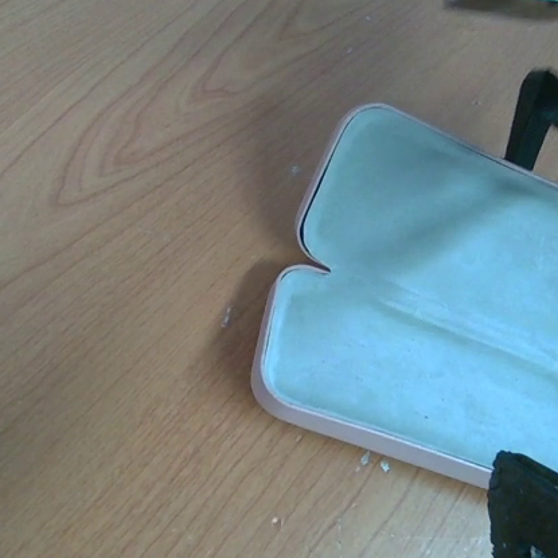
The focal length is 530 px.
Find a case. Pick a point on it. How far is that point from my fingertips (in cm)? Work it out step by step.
Where the fingertips would meet: pixel (235, 488), depth ≈ 9.5 cm
Case: pixel (425, 348), depth ≈ 23.3 cm
Forward = object depth - fingertip depth = 23.3 - 9.5 = 13.8 cm
Right of the fingertips ≈ 8.6 cm
Down from the fingertips ≈ -1.1 cm
Total distance = √(forward² + right² + down²) = √(13.8² + 8.6² + (-1.1)²) = 16.3 cm
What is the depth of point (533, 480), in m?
0.079
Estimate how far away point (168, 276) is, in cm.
22.7
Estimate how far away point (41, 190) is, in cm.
22.7
